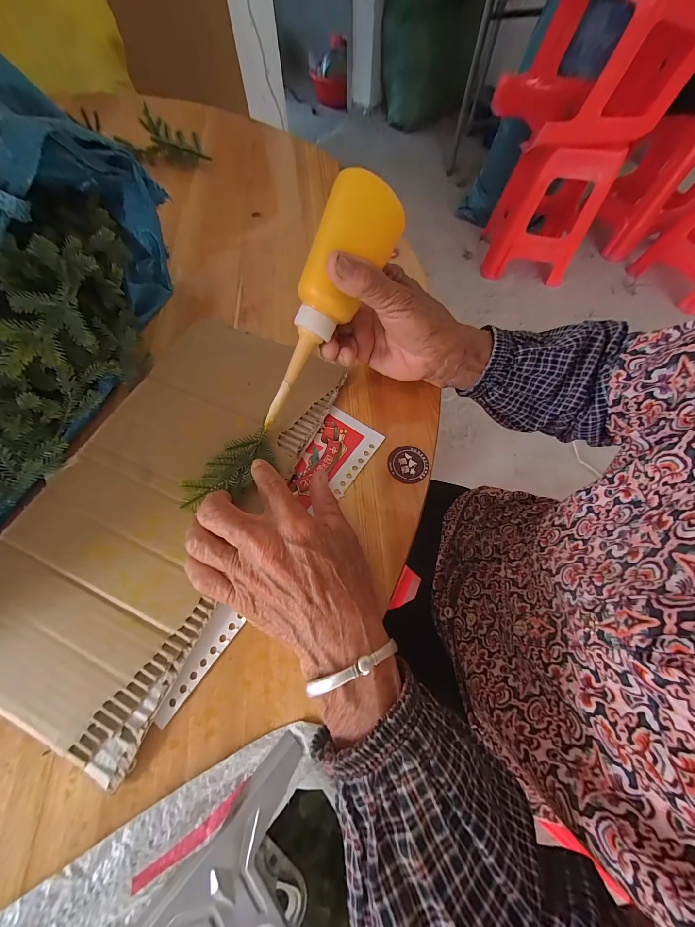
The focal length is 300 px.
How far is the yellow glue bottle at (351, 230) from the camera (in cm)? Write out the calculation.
Edges: (360, 167), (267, 431)
Real size ≈ 21.1 cm
Size in the image = √((360 − 267)² + (431 − 167)²) = 280 px
Distance = focal length × real size ÷ size in the image = 300 × 21.1 ÷ 280 = 22.6 cm
